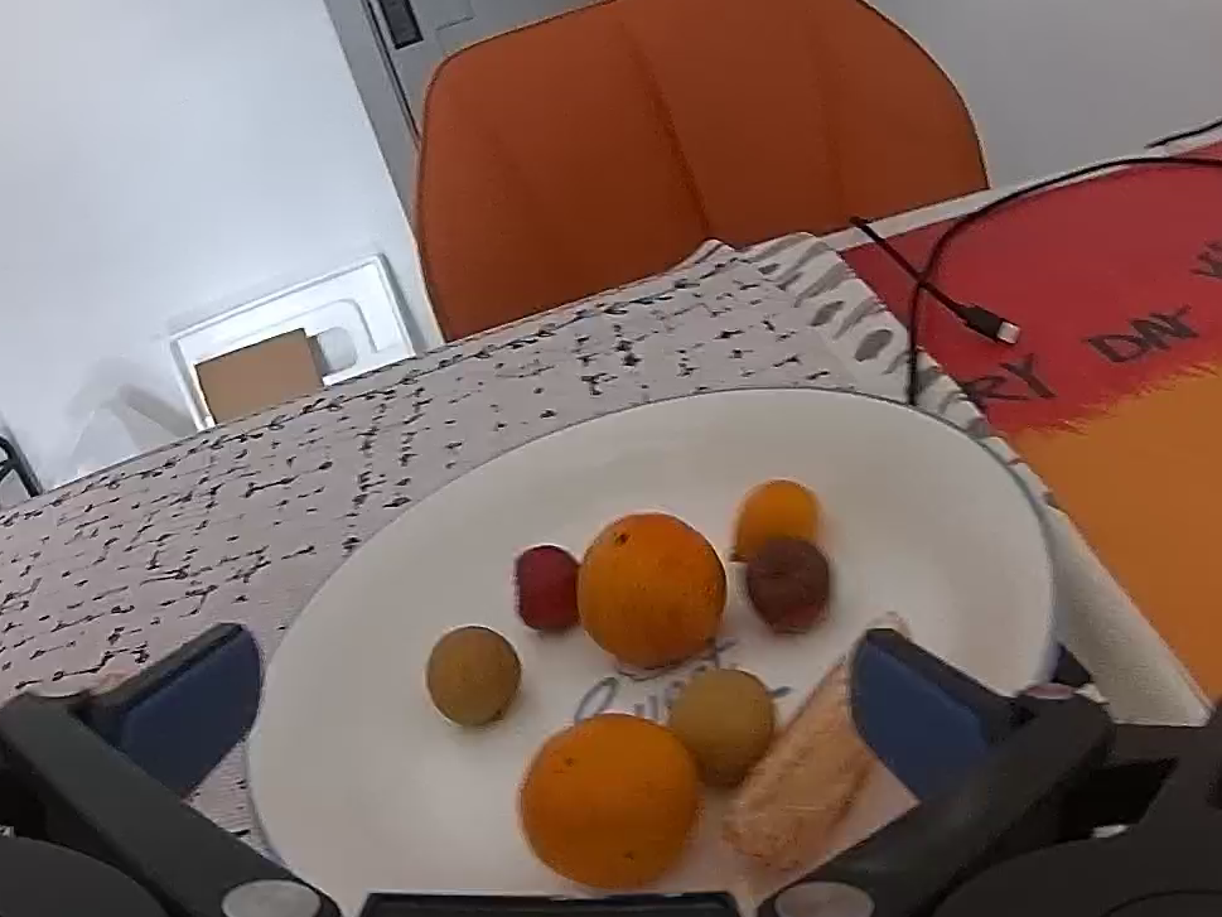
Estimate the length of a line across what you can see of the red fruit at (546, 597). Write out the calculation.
Real size ≈ 2.5 cm
Opposite edges: (546, 546), (546, 632)
Size in pixels = 632 - 546 = 86 px
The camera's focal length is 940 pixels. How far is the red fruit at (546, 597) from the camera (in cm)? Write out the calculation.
Depth = focal length * real size / size in pixels = 940 * 2.5 / 86 = 27.3 cm
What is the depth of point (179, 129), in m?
1.62
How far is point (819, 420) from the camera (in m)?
0.28
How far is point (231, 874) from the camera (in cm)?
6.0
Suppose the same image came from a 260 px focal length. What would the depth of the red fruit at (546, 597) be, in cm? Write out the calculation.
Depth = focal length * real size / size in pixels = 260 * 2.5 / 86 = 7.6 cm
